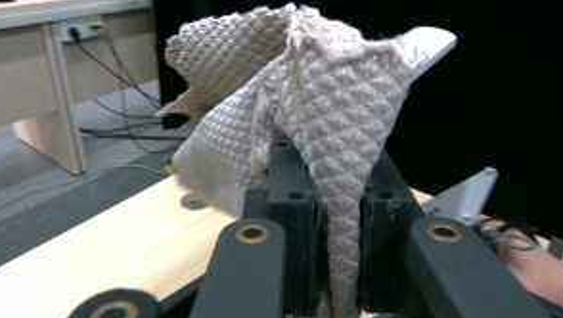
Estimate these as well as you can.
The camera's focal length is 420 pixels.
how much deeper in the frame is point (x=58, y=18) than point (x=540, y=215) About 0.32 m further away.
Work out how far point (x=529, y=211) is from point (x=540, y=215). They're about 0.03 m apart.
Point (x=89, y=215) is how far from the camera? It's 1.63 m away.
Depth difference? point (x=472, y=121) vs. point (x=382, y=119). 1.14 m farther.
Camera-to-point (x=475, y=135) range? Close to 1.24 m.
